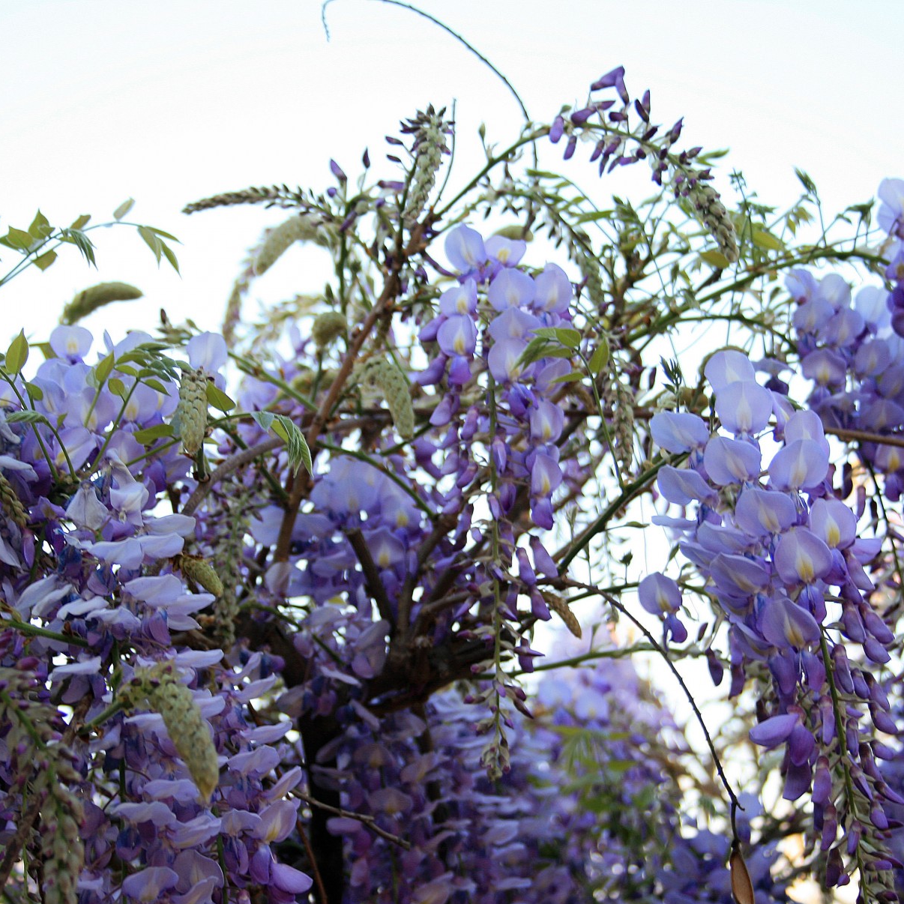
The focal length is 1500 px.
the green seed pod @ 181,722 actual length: 47 mm
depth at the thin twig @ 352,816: 731 mm
